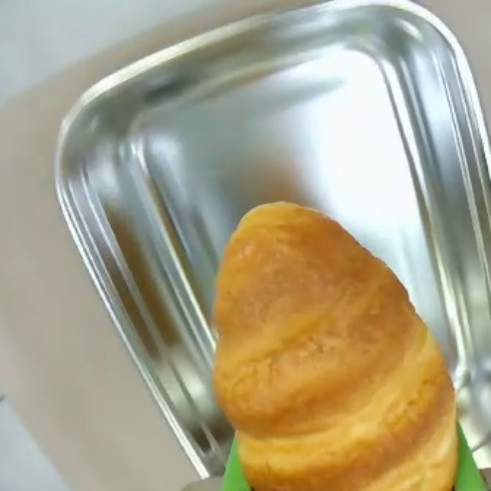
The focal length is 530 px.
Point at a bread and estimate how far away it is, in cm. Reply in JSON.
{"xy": [331, 382], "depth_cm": 9.8}
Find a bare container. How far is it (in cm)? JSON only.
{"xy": [156, 163], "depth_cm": 19.4}
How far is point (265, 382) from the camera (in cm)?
9.9
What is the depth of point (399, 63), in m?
0.18
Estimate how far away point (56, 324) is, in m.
0.22
